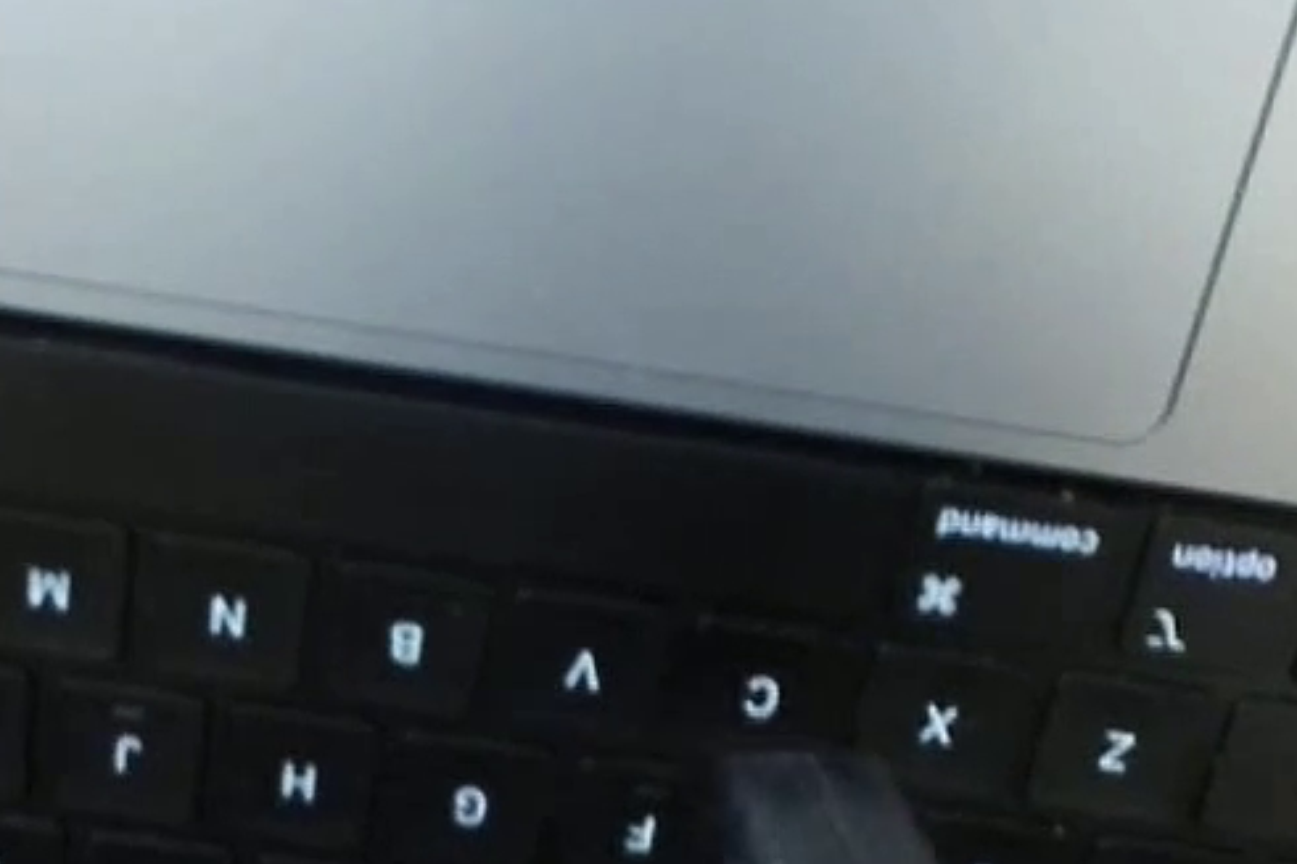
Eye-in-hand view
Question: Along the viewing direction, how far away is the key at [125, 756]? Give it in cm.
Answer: 21.4 centimeters

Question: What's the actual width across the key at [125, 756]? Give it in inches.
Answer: 0.7 inches

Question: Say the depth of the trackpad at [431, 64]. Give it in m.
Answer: 0.179 meters

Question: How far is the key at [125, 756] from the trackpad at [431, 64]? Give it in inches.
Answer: 3.2 inches

